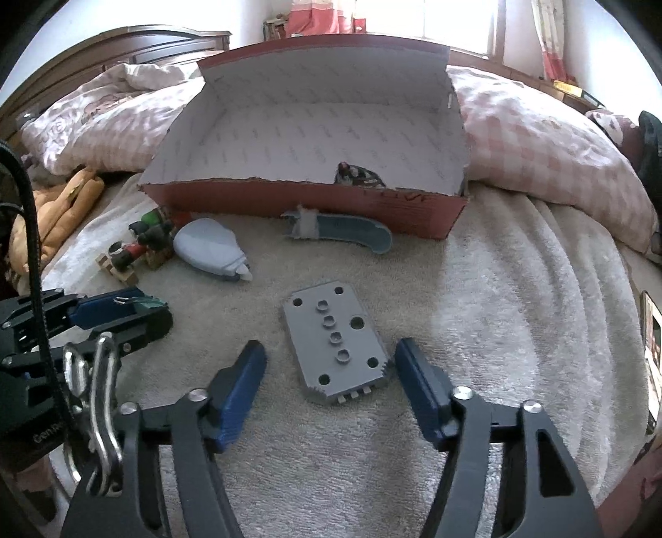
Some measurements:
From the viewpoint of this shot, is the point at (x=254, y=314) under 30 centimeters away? yes
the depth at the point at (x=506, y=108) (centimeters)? 20.3 centimeters.
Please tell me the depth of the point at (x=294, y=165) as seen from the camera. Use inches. Somewhere near 8.5 inches.
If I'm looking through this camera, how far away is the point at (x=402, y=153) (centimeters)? Depth: 20.8 centimeters.
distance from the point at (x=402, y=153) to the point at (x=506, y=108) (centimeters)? roughly 16.5 centimeters
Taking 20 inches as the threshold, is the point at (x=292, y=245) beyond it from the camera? no
